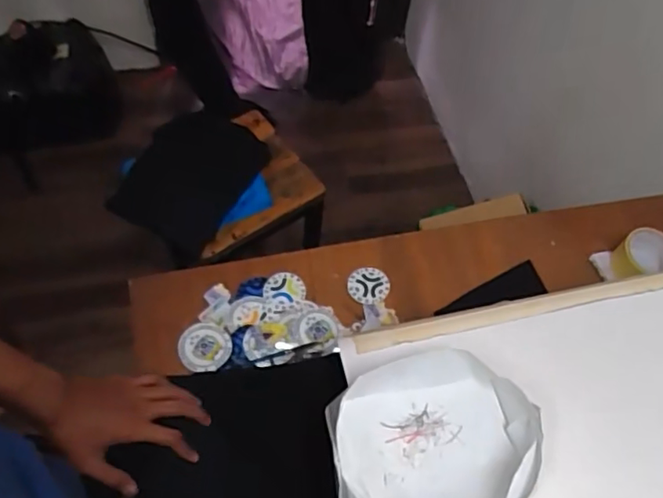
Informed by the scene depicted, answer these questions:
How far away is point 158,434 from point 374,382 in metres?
0.263

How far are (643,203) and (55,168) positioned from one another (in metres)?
1.624

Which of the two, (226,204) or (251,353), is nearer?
(251,353)

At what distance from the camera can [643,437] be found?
0.559 meters

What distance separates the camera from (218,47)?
6.392 ft

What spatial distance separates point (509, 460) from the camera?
1.768 feet

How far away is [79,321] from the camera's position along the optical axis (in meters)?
1.692

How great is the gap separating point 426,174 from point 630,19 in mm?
725

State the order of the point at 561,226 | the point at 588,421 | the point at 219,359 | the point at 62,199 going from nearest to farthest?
the point at 588,421 < the point at 219,359 < the point at 561,226 < the point at 62,199

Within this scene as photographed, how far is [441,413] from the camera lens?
0.563 meters

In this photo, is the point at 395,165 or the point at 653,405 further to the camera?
the point at 395,165

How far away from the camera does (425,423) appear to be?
558 millimetres

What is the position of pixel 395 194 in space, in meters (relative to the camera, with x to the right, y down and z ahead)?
(0.213, -0.171, 1.903)

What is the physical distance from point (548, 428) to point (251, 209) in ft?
2.574

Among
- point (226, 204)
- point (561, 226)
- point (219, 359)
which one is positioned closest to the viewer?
point (219, 359)

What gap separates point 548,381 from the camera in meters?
0.580

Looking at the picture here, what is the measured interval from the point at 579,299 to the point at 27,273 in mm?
1663

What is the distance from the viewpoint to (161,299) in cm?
79.2

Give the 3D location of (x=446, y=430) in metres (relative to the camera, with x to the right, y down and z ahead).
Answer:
(0.113, 0.179, 0.553)

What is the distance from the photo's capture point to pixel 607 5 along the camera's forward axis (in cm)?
150.5

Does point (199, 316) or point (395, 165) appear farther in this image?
point (395, 165)

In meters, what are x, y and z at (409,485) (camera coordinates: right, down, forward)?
(0.074, 0.223, 0.527)

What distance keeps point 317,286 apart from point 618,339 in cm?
39.9
